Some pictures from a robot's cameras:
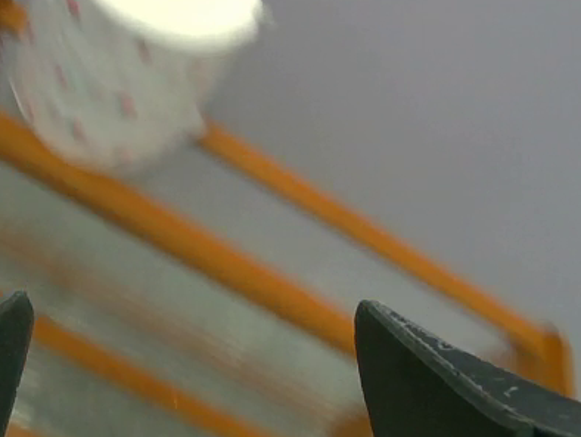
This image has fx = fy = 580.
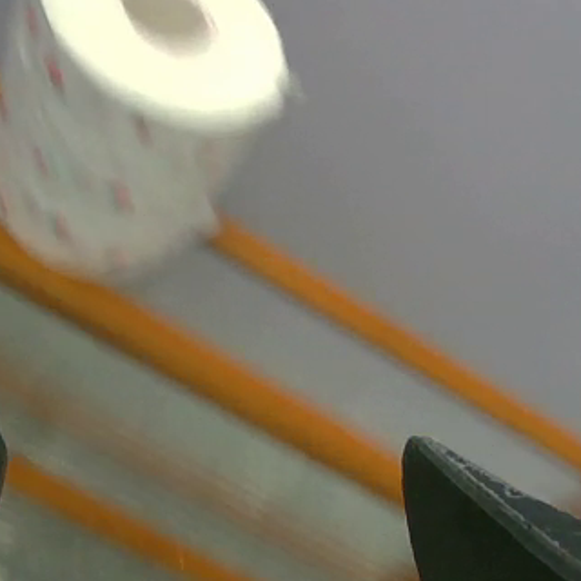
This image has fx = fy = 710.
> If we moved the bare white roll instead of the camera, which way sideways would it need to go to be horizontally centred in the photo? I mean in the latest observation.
right
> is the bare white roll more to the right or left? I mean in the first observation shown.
left
